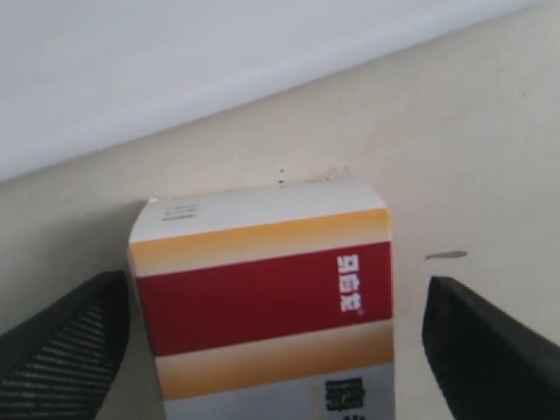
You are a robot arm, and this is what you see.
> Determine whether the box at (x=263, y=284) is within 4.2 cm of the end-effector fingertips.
Yes.
